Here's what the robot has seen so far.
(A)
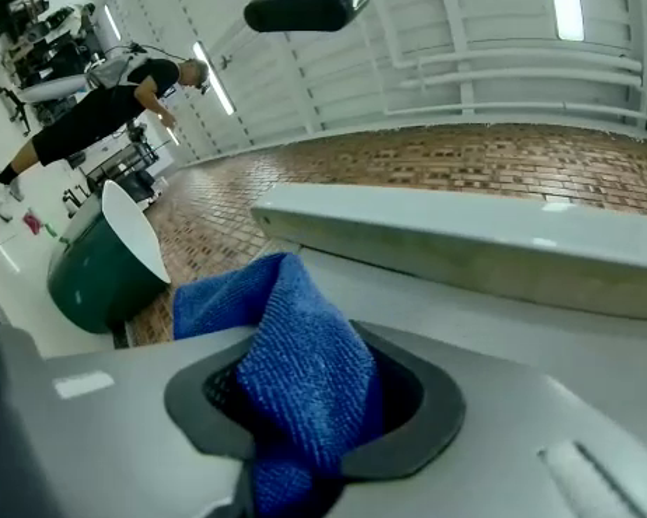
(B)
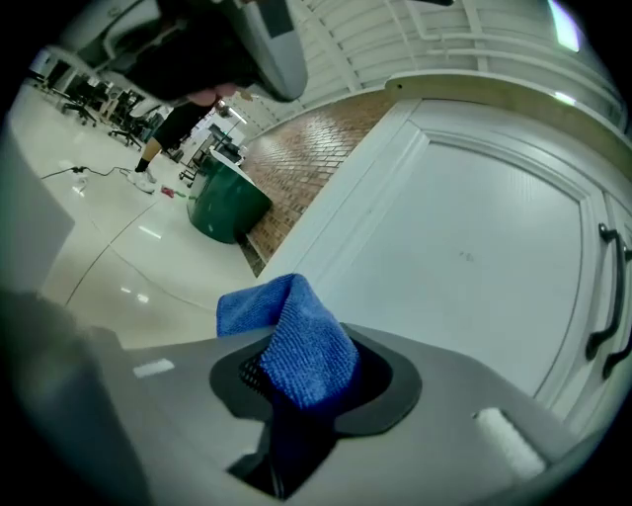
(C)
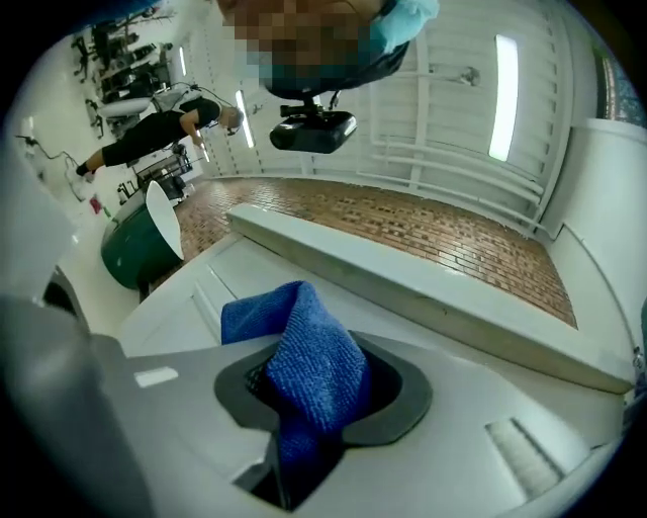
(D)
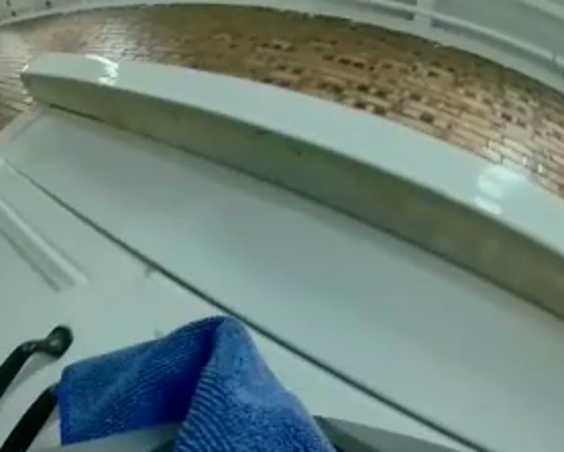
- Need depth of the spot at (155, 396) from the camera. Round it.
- 0.1 m
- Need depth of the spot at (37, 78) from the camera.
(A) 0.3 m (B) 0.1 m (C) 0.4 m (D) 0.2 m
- A
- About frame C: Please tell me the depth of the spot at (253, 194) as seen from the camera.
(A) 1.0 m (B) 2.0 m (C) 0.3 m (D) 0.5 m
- B
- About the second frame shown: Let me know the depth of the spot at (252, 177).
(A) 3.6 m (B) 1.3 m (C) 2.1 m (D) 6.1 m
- C
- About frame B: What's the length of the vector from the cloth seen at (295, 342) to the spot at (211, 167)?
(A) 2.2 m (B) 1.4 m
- B
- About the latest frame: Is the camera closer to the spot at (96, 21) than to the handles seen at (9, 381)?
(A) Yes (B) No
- B
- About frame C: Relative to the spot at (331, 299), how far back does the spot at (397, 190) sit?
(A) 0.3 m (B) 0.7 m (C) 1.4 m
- C
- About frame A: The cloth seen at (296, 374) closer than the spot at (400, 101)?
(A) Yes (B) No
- A
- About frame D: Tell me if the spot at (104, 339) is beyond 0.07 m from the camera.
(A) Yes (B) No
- A
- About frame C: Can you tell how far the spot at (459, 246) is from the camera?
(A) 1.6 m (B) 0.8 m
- B
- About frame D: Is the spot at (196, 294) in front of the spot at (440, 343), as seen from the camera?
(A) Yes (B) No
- B
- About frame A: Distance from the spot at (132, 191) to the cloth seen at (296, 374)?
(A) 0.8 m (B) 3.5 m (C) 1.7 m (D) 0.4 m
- B
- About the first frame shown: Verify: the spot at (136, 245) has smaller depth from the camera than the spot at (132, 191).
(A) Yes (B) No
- A
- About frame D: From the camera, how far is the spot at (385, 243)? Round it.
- 0.2 m
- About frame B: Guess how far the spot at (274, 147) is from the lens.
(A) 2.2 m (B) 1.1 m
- A
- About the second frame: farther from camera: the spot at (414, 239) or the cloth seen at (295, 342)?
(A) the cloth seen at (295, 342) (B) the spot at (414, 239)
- B
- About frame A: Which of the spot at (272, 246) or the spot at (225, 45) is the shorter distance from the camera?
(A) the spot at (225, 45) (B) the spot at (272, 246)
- B
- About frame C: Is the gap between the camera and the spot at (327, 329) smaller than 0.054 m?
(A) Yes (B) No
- B
